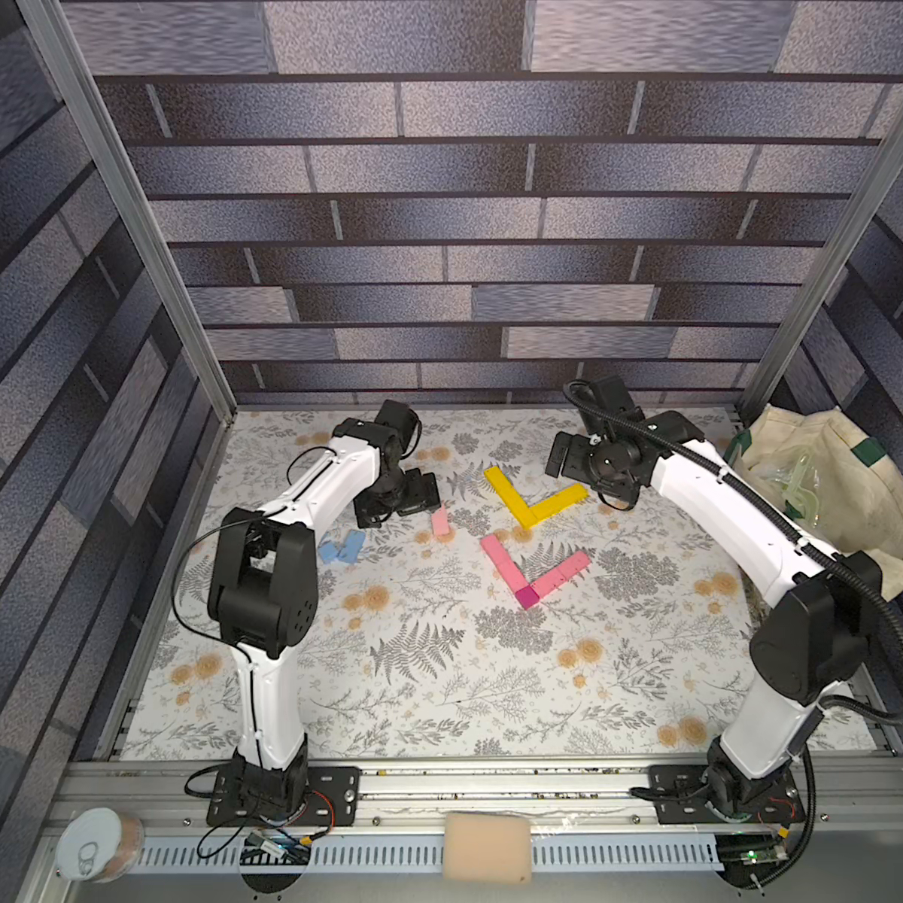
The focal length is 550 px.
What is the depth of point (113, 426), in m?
0.870
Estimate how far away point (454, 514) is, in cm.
105.5
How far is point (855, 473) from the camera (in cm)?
90.1
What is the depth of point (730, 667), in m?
0.871
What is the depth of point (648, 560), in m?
0.996
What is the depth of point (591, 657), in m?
0.882
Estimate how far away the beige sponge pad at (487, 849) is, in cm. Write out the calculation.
Opposite edges: (441, 849), (533, 849)
Real size ~ 12.1 cm
Apparent size = 533 - 441 = 92 px
Depth = focal length * real size / apparent size = 550 * 12.1 / 92 = 72.3 cm
